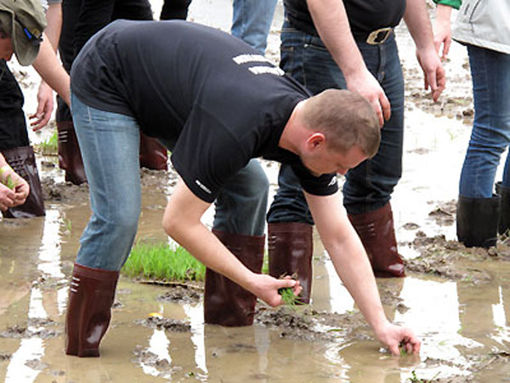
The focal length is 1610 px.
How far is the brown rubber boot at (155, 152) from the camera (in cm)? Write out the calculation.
Edge pixels: (153, 138), (153, 170)
True size: about 22.1 cm
Apparent size = 170 - 138 = 32 px
Depth = focal length * true size / apparent size = 1610 * 22.1 / 32 = 1111.9 cm
